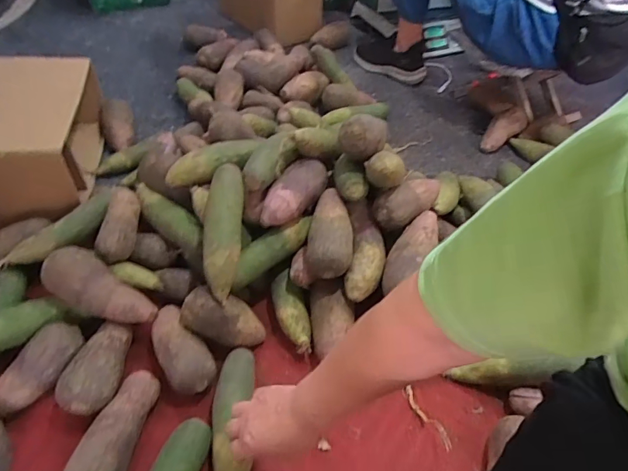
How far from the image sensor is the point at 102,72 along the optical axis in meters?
1.239

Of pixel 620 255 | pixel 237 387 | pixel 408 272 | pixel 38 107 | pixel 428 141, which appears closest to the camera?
pixel 620 255

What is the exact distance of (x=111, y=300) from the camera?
66.0cm

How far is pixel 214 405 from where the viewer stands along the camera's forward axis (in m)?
0.608

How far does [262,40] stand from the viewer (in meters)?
1.324

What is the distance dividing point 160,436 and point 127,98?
98.4cm

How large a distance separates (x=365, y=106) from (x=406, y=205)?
0.504 m

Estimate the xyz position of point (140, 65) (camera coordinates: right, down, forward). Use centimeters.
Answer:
(-50.9, -49.9, 129.2)

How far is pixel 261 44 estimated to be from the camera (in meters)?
1.316

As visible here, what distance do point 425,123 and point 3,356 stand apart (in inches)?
41.40

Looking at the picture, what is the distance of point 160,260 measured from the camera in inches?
29.79

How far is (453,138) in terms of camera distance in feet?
3.726

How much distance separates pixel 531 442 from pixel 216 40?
1.374 metres

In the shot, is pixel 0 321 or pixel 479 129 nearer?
pixel 0 321

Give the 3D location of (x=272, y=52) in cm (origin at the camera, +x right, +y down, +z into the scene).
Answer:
(-11.9, -53.0, 127.6)

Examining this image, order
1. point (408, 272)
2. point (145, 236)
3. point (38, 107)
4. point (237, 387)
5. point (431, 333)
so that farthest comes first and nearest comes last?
point (38, 107)
point (145, 236)
point (408, 272)
point (237, 387)
point (431, 333)

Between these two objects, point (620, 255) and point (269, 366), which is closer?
point (620, 255)

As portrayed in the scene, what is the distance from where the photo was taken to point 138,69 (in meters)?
1.281

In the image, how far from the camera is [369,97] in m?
1.202

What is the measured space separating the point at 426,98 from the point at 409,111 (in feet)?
0.325

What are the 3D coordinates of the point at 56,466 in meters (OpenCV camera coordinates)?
(-0.351, 0.314, 0.601)

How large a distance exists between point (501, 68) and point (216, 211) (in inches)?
30.77

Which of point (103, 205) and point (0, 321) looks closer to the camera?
point (0, 321)
